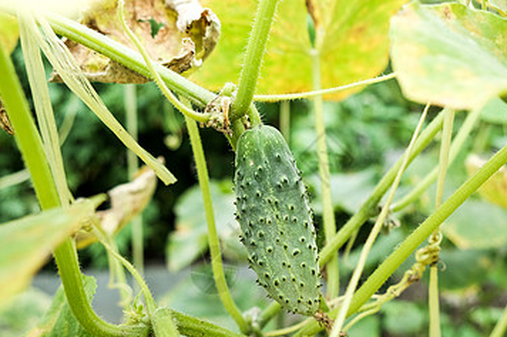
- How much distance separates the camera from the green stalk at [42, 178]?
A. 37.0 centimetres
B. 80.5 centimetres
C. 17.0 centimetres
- A. 37.0 centimetres
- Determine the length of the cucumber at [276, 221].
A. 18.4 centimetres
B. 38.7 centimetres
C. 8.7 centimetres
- C. 8.7 centimetres
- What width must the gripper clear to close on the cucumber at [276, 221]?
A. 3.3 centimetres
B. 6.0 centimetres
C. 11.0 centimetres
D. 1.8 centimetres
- A. 3.3 centimetres
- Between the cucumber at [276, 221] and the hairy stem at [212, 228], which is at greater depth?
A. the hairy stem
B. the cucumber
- A. the hairy stem
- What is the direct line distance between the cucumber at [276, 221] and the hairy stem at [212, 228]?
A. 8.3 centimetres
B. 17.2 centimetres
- A. 8.3 centimetres
